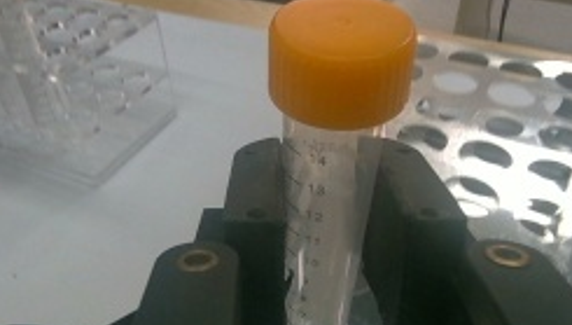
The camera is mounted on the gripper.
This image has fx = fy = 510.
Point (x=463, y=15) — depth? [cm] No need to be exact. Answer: about 152 cm
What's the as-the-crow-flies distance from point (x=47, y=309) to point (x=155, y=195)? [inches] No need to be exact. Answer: about 3 in
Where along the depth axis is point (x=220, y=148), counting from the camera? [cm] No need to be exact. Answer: about 31 cm
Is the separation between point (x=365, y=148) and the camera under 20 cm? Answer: yep
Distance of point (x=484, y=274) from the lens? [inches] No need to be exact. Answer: about 3 in
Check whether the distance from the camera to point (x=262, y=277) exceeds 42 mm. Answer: yep
